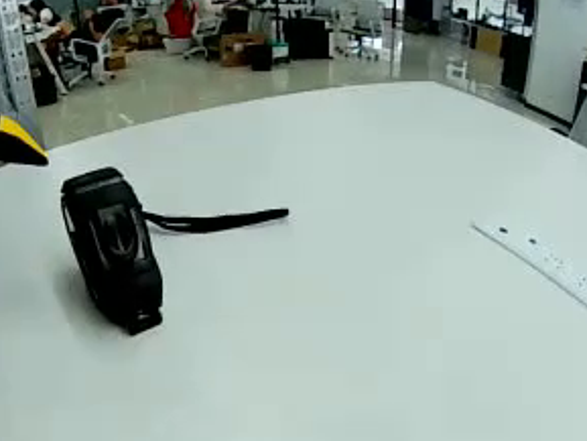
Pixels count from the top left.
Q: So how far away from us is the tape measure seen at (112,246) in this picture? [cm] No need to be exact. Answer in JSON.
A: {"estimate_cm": 23}
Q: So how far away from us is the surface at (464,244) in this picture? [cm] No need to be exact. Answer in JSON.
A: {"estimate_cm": 37}
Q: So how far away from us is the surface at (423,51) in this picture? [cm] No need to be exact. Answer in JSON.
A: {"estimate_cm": 540}
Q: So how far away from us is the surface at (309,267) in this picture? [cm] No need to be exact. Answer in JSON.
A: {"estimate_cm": 32}
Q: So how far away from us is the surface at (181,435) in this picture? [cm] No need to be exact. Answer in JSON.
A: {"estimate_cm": 19}
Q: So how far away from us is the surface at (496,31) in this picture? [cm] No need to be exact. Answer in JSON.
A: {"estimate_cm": 511}
